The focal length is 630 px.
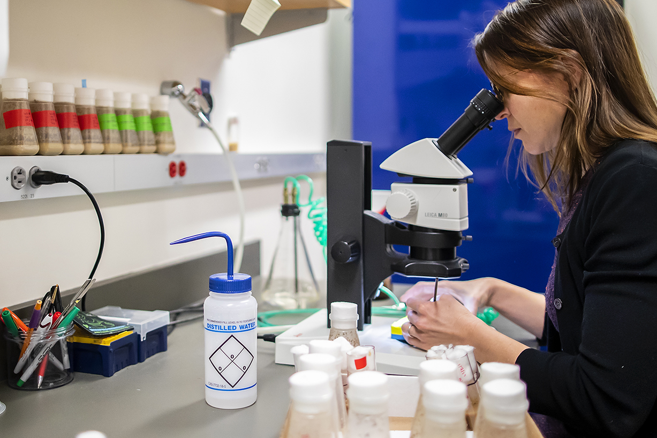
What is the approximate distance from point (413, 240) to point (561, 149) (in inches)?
11.7

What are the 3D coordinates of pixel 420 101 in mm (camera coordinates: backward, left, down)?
(-2301, -329, -426)

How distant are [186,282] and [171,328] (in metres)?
0.20

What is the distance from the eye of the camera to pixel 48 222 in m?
1.17

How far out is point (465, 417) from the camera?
0.74 m

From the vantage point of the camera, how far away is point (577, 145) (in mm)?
1054

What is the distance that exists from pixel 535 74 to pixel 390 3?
135 cm

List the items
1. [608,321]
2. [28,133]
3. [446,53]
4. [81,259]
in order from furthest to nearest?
[446,53]
[81,259]
[28,133]
[608,321]

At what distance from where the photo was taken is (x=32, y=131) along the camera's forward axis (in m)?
1.02

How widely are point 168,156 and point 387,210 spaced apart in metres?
0.57

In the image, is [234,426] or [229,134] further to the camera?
[229,134]

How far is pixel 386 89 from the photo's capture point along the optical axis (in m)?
2.33

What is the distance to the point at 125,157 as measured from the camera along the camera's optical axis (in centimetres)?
124

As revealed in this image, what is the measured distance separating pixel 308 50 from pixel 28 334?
5.85 ft

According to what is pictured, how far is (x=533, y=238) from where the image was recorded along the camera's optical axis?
7.29ft

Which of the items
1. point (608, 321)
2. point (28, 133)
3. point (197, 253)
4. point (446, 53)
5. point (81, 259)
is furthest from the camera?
point (446, 53)

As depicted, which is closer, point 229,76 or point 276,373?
point 276,373

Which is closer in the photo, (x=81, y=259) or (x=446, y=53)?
(x=81, y=259)

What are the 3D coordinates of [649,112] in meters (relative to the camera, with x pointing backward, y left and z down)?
(-1.06, -0.52, -0.17)

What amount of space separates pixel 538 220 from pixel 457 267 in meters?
1.27

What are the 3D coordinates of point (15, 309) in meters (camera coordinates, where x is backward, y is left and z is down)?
(-1.03, 0.53, 0.15)

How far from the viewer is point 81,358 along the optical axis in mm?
1048

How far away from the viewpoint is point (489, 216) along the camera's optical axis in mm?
2256
